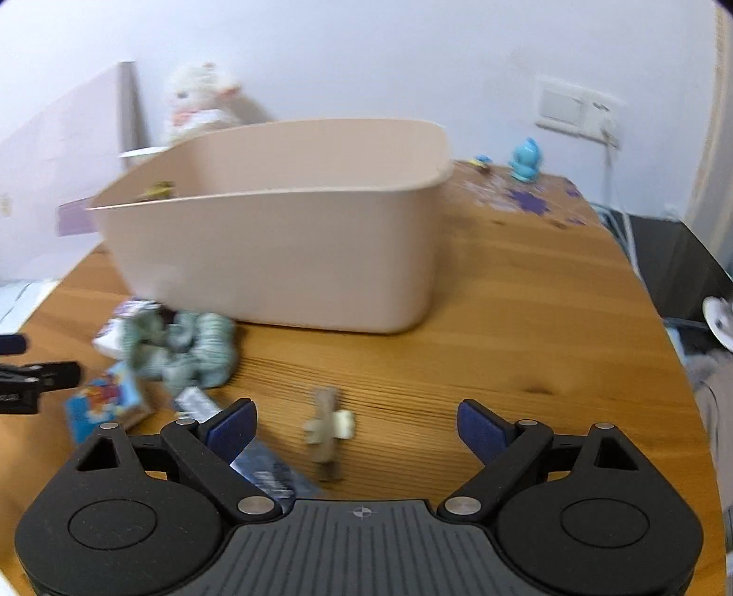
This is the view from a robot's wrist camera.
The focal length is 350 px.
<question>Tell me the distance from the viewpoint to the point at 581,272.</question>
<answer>Somewhere near 0.318 meters.</answer>
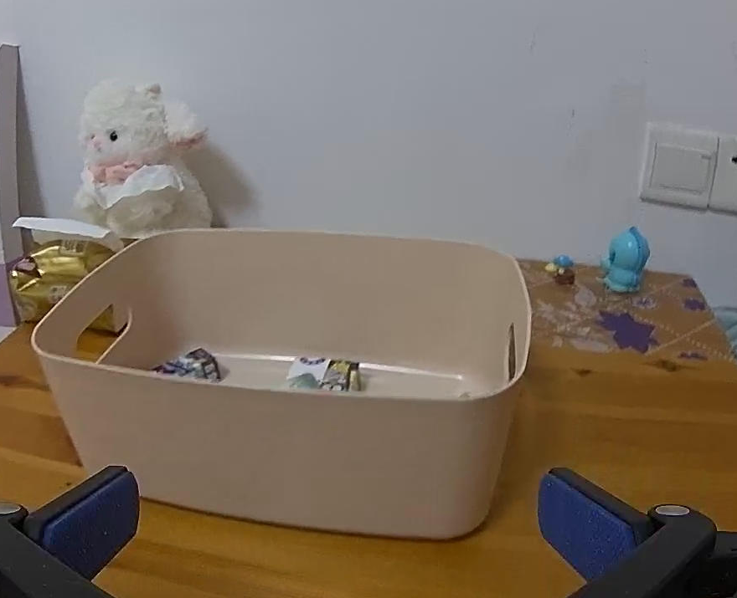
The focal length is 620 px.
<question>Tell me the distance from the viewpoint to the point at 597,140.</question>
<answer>Somewhere near 0.655 meters.</answer>
